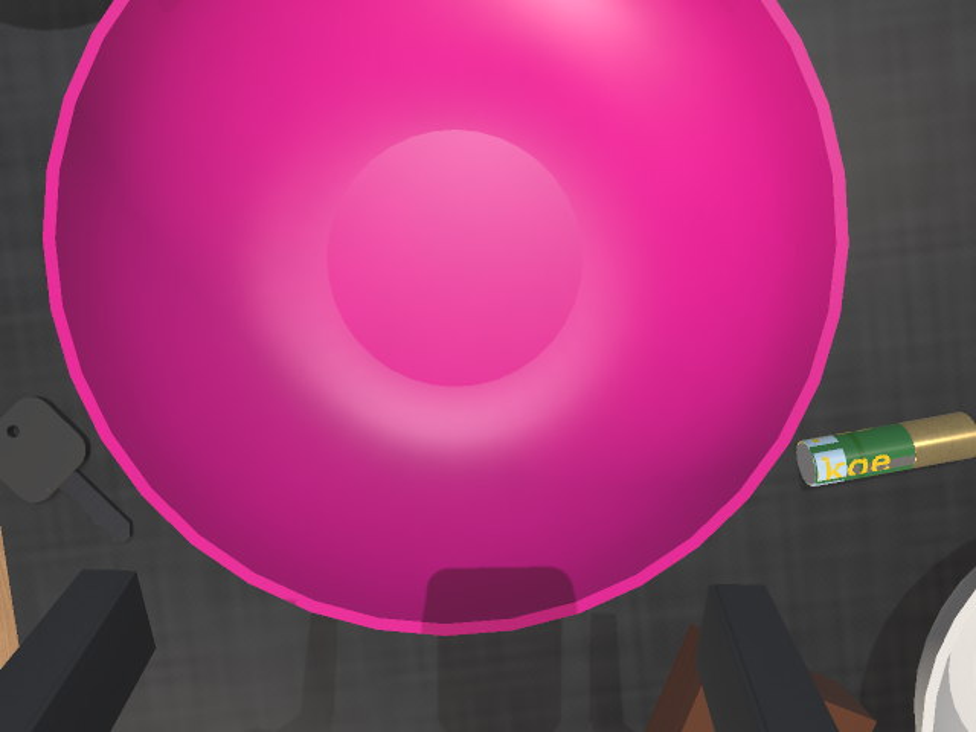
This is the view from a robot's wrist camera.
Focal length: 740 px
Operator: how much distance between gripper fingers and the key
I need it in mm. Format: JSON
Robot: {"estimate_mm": 184}
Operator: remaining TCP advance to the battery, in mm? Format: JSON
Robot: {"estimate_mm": 117}
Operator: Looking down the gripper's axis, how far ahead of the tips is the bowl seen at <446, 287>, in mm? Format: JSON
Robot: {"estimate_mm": 142}
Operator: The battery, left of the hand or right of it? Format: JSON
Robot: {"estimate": "right"}
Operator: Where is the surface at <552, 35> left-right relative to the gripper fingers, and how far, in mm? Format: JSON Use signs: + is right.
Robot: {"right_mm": 24}
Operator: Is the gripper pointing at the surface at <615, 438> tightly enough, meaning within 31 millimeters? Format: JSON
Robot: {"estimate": false}
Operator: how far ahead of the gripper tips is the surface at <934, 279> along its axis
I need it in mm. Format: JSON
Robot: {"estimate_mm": 150}
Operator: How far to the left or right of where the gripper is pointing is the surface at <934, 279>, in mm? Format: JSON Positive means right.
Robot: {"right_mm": 145}
